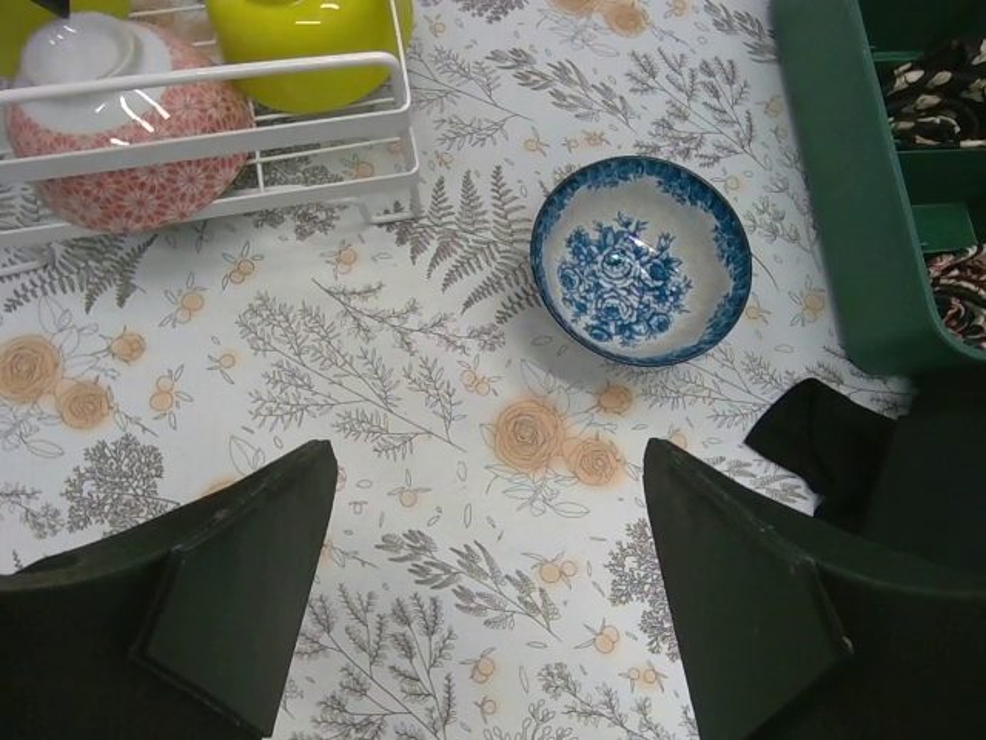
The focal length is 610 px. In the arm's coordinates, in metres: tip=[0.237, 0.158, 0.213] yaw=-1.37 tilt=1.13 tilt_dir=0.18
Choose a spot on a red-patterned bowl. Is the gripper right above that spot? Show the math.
Red-patterned bowl: at (83, 47)
Going straight down, the gripper lands at: (472, 499)
Gap right in the picture ≈ -0.182 m
Gap up in the picture ≈ 0.193 m
Picture right, in the arm's axes = (cos(yaw), sin(yaw)) = (cos(-1.37), sin(-1.37)) = (0.199, -0.980)
Picture up, in the arm's axes = (-sin(yaw), cos(yaw)) = (0.980, 0.199)
Move = gap right * picture right + gap up * picture up = -0.182 * (0.199, -0.980) + 0.193 * (0.980, 0.199) = (0.153, 0.217) m
Goal = tip + move = (0.237, 0.158) + (0.153, 0.217) = (0.390, 0.375) m
Distance to move = sqrt(0.153^2 + 0.217^2) = 0.266 m
Lined up (within 0.02 m)? 0.266 >= 0.02, so no
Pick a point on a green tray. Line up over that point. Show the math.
Green tray: at (888, 204)
Going straight down, the gripper lands at: (472, 499)
Gap right in the picture ≈ 0.215 m
Gap up in the picture ≈ 0.151 m
Picture right, in the arm's axes = (cos(yaw), sin(yaw)) = (cos(-1.37), sin(-1.37)) = (0.199, -0.980)
Picture up, in the arm's axes = (-sin(yaw), cos(yaw)) = (0.980, 0.199)
Move = gap right * picture right + gap up * picture up = 0.215 * (0.199, -0.980) + 0.151 * (0.980, 0.199) = (0.191, -0.181) m
Goal = tip + move = (0.237, 0.158) + (0.191, -0.181) = (0.428, -0.023) m
Distance to move = sqrt(0.191^2 + (-0.181)^2) = 0.263 m
Lined up before the move (within 0.02 m)? 0.263 >= 0.02, so no
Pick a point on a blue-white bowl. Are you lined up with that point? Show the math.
Blue-white bowl: at (641, 261)
Going straight down, the gripper lands at: (472, 499)
Gap right in the picture ≈ 0.099 m
Gap up in the picture ≈ 0.142 m
Picture right, in the arm's axes = (cos(yaw), sin(yaw)) = (cos(-1.37), sin(-1.37)) = (0.199, -0.980)
Picture up, in the arm's axes = (-sin(yaw), cos(yaw)) = (0.980, 0.199)
Move = gap right * picture right + gap up * picture up = 0.099 * (0.199, -0.980) + 0.142 * (0.980, 0.199) = (0.159, -0.069) m
Goal = tip + move = (0.237, 0.158) + (0.159, -0.069) = (0.396, 0.089) m
Distance to move = sqrt(0.159^2 + (-0.069)^2) = 0.173 m
Lined up (within 0.02 m)? 0.173 >= 0.02, so no
